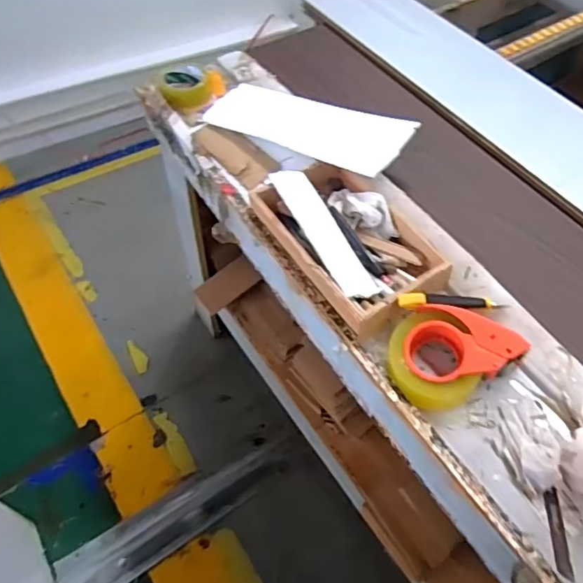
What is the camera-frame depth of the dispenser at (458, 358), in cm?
66.8
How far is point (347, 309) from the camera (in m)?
0.757
